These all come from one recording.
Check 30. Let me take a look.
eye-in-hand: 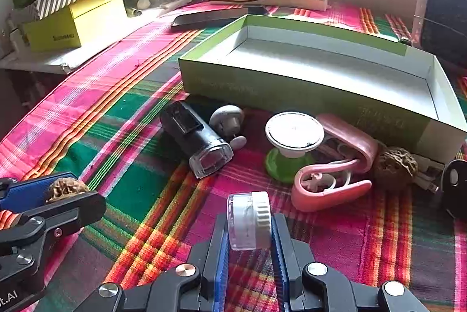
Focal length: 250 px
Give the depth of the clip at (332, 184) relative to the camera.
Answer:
141 millimeters
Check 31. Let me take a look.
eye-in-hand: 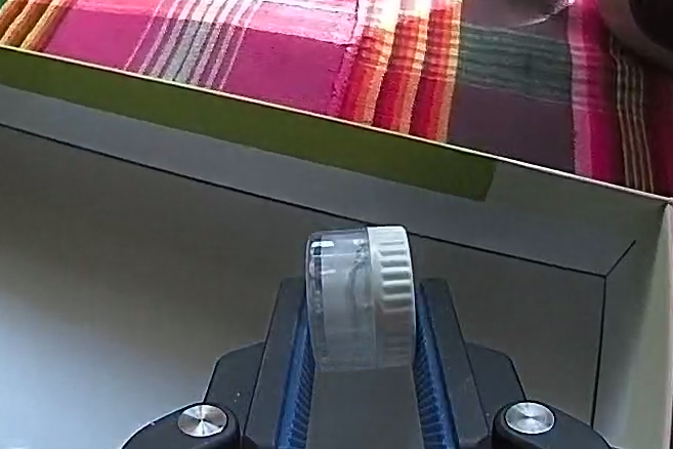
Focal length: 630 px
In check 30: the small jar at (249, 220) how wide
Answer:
19 millimeters
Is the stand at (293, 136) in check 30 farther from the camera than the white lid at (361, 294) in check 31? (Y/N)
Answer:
Y
